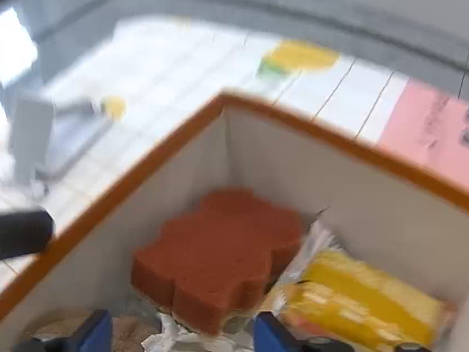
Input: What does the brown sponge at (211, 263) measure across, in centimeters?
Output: I'd estimate 7.1cm.
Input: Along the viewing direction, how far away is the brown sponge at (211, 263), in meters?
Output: About 0.234m from the camera.
